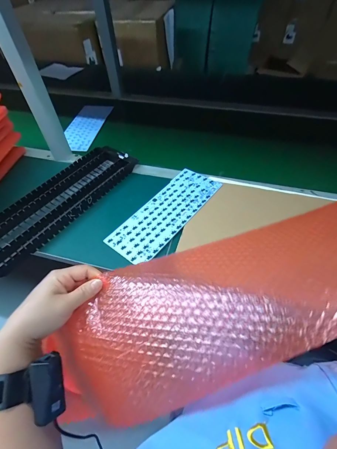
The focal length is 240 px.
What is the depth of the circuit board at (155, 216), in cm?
57.2
